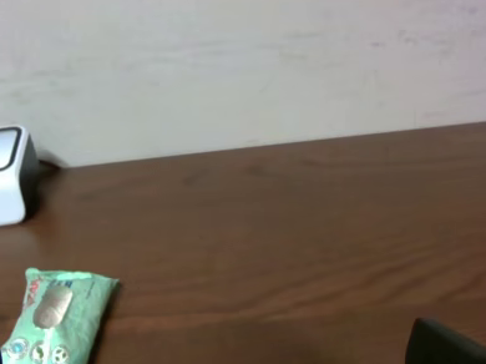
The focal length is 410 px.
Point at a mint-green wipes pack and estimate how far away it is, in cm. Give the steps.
Location: (45, 350)
Edges: (16, 322), (92, 343)
Size in pixels = sqrt((92 - 16)^2 + (343 - 322)^2) = 79 px
Physical size ≈ 5.8 cm
Distance = focal length * physical size / size in pixels = 410 * 5.8 / 79 = 30.1 cm
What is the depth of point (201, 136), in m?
0.597
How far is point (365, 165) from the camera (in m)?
0.526
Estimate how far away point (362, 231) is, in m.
0.407
